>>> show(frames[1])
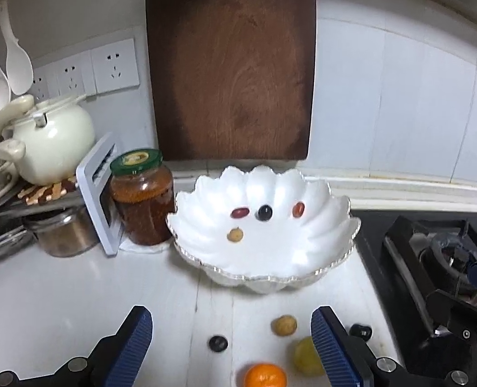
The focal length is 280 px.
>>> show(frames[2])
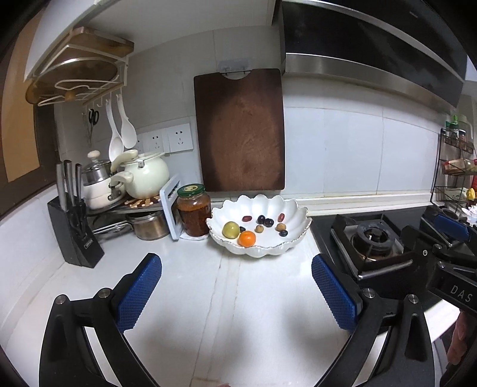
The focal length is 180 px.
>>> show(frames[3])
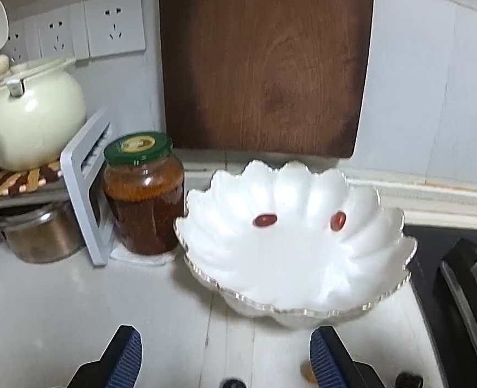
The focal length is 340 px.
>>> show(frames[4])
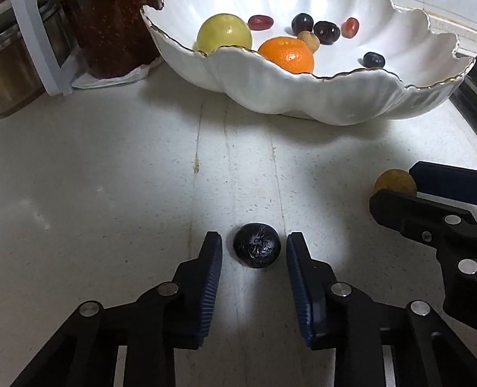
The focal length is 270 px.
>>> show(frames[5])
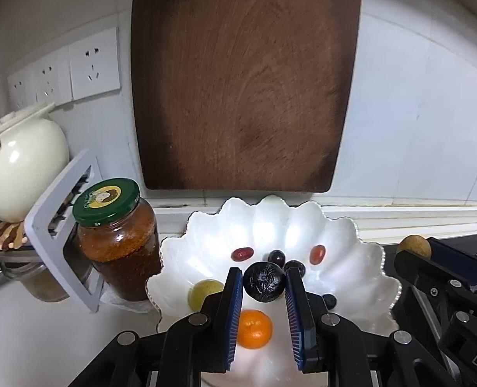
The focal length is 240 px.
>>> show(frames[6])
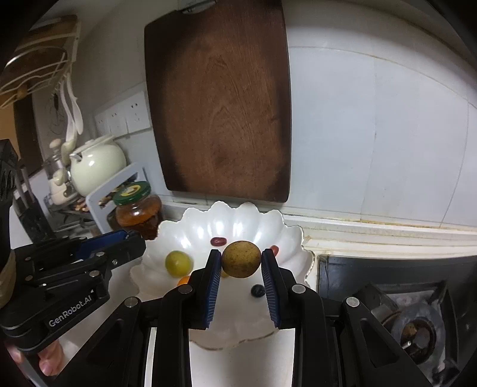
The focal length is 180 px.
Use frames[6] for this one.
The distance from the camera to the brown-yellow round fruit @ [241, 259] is 4.5 in.
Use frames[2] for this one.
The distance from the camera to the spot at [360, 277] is 12.2 in.
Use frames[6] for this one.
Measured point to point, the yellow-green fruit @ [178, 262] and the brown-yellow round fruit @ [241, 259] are 8.3 in apart.
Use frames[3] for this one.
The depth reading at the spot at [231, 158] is 20.7 in.
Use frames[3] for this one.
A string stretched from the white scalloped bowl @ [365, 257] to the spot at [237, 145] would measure 9.1 in.
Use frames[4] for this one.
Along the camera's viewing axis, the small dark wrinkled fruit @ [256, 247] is 4.7 in out.
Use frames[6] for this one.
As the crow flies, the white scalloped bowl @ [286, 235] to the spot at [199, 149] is 8.5 in.
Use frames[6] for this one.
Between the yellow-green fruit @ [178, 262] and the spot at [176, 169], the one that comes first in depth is the yellow-green fruit @ [178, 262].
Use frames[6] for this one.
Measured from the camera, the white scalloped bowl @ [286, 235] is 12.3 in away.
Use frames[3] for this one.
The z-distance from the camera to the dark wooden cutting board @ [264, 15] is 15.0 in.
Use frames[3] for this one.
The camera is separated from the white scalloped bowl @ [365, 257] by 16.2 in.
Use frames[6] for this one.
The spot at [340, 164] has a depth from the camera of 11.0 in.
